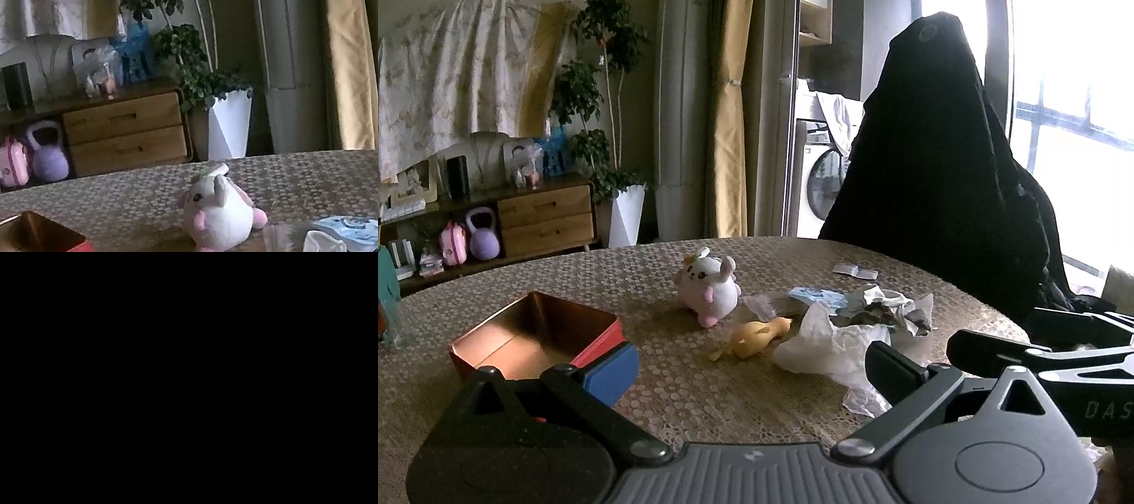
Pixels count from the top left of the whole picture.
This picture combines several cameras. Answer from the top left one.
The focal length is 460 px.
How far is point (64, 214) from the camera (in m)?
0.750
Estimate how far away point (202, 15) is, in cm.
199.9
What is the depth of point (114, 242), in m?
0.638
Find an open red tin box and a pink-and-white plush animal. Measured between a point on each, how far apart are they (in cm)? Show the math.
Open red tin box: at (30, 241), depth ≈ 62.2 cm
Pink-and-white plush animal: at (222, 210), depth ≈ 54.5 cm
Offset across the image ≈ 29.9 cm
Depth offset = 62.2 - 54.5 = 7.7 cm
Distance = sqrt(offset across the image^2 + depth offset^2) = sqrt(29.9^2 + 7.7^2) = 30.9 cm
